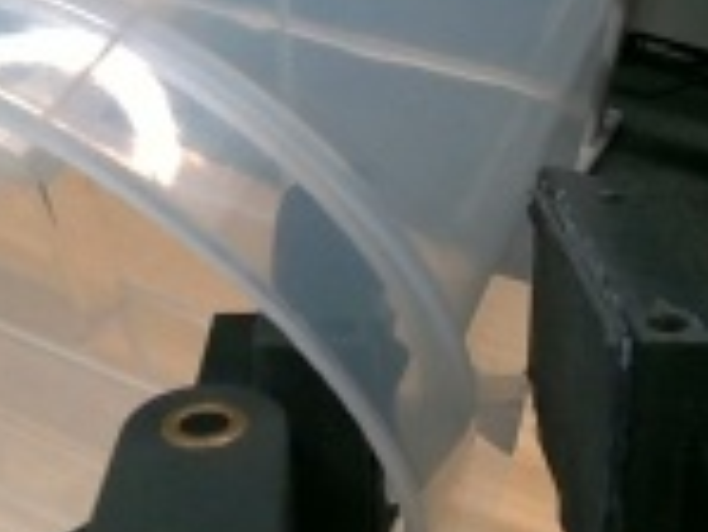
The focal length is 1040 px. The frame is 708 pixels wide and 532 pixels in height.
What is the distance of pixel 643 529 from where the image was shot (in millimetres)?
77

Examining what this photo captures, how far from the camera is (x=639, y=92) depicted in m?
2.008

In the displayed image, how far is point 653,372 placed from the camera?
73mm

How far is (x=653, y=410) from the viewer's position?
0.074 metres

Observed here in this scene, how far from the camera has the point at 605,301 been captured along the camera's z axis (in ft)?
0.263

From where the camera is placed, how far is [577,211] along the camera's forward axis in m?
0.095

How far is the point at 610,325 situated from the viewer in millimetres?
77
